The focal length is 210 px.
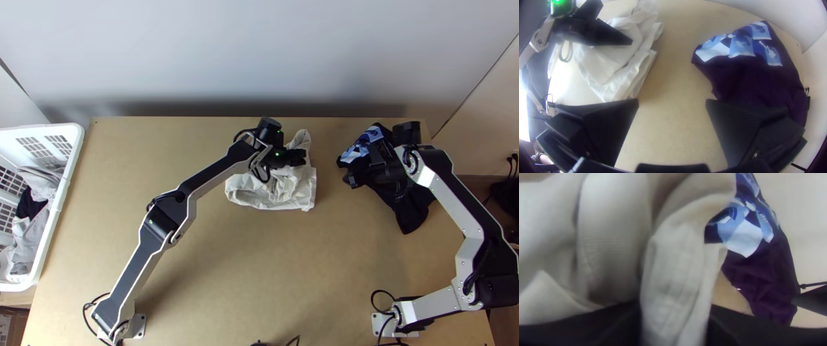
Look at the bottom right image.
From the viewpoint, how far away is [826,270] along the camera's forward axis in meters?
0.844

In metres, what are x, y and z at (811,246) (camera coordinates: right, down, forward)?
(0.658, -0.051, 0.844)

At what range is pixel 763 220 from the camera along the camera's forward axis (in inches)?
9.80

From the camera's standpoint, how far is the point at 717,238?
22.6 cm

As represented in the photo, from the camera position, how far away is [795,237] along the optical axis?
86.7cm

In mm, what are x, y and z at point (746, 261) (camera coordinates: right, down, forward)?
(84, 3, 233)

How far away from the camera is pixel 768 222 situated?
260 millimetres

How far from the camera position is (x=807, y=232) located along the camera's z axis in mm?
821

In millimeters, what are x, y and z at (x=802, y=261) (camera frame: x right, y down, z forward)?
(638, 15, 901)

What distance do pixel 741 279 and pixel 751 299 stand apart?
0.192 feet

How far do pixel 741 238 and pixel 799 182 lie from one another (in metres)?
0.733

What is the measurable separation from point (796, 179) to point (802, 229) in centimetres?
23.4

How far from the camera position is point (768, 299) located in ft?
0.968

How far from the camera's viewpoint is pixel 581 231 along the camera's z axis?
96 millimetres

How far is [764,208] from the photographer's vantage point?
28.6cm

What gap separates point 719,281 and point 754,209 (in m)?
0.103

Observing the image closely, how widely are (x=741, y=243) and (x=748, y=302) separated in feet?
0.446
